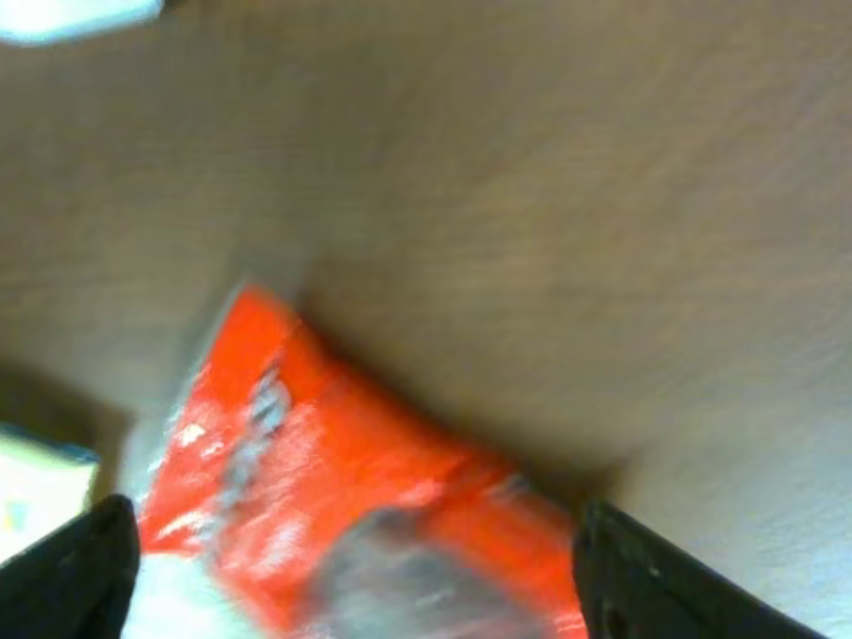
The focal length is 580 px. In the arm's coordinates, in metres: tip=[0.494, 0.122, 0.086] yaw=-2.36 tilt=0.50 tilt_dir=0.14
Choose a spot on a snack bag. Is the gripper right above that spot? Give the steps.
Snack bag: pixel (364, 526)
Going straight down, the gripper lands at: (475, 391)
Offset right in the image ≈ -0.021 m
Offset up in the image ≈ -0.033 m
Image right, in the arm's axes = (cos(yaw), sin(yaw)) = (cos(-2.36), sin(-2.36)) = (-0.710, -0.704)
Image up, in the arm's axes = (-sin(yaw), cos(yaw)) = (0.704, -0.710)
Move = offset right × image right + offset up × image up = -0.021 × (-0.710, -0.704) + (-0.033) × (0.704, -0.710) = (-0.008, 0.038) m
Goal = tip + move = (0.494, 0.122) + (-0.008, 0.038) = (0.486, 0.160) m
Length of the move = √((-0.008)² + 0.038²) = 0.039 m
Lined up (within 0.02 m)? 0.039 ≥ 0.02, so no
